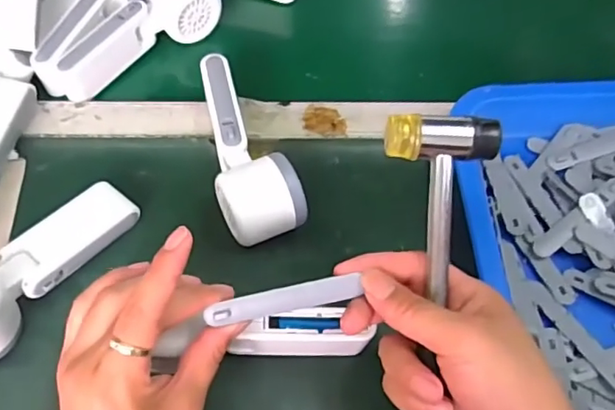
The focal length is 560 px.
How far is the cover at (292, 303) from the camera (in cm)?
32.0
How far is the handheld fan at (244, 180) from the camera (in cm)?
44.1
